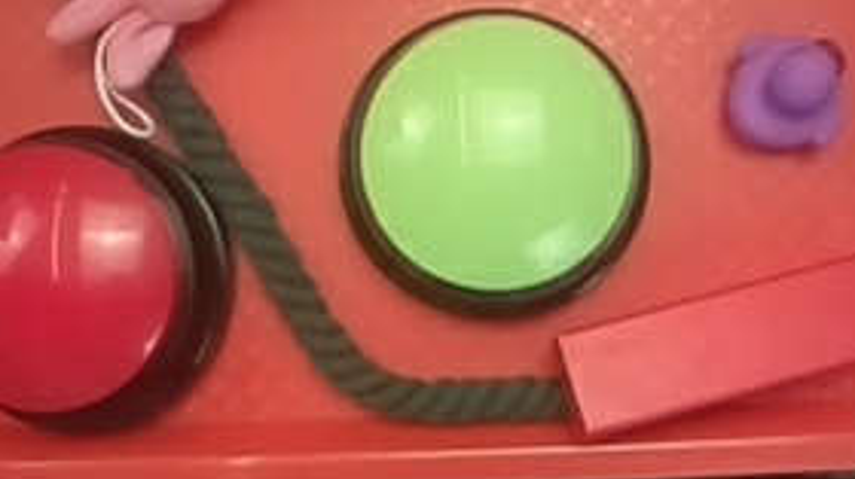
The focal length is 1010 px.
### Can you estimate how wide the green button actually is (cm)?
roughly 8.0 cm

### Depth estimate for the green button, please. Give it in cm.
26.2 cm, roughly.

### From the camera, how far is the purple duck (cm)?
I'd estimate 27.1 cm.

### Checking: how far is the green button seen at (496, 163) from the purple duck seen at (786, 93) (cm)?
It comes to 8.1 cm.

